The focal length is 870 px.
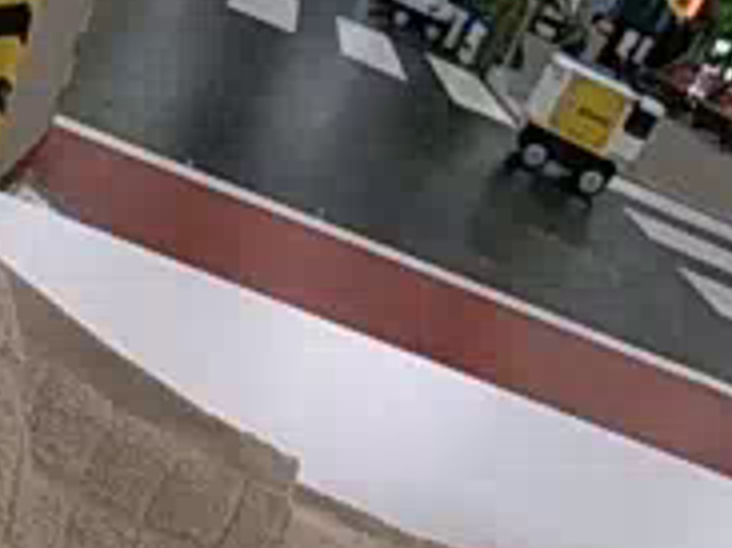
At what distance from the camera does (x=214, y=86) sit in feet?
13.831

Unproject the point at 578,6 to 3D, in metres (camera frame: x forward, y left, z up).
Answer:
(6.210, -1.454, 1.873)

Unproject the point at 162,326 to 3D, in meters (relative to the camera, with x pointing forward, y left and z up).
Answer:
(0.473, 0.114, -0.029)

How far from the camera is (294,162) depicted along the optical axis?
3.674 metres

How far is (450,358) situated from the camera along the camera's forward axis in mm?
2627

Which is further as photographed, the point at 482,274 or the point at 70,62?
the point at 482,274

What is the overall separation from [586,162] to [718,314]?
1457 millimetres

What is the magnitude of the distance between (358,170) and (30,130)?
1.846m

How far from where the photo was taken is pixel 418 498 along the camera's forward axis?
0.445 metres

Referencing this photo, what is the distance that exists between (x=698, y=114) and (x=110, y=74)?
14.713 ft

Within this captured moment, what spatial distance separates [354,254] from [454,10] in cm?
380.9

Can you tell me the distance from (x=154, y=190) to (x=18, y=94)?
2.340 feet

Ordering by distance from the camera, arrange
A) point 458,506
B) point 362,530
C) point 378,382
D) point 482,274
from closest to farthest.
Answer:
point 362,530, point 458,506, point 378,382, point 482,274

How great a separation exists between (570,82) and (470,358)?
10.205ft

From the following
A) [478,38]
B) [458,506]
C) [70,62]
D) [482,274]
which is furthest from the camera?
[478,38]

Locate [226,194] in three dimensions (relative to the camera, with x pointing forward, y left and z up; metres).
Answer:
(3.019, 0.499, 0.282)

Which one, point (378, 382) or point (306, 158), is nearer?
point (378, 382)

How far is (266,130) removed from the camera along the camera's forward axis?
3.945m

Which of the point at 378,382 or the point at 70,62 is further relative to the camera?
the point at 70,62

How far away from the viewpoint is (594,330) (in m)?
3.430

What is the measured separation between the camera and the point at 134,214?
8.301 ft

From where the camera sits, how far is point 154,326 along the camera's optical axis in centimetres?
46.9

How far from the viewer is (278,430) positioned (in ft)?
1.437
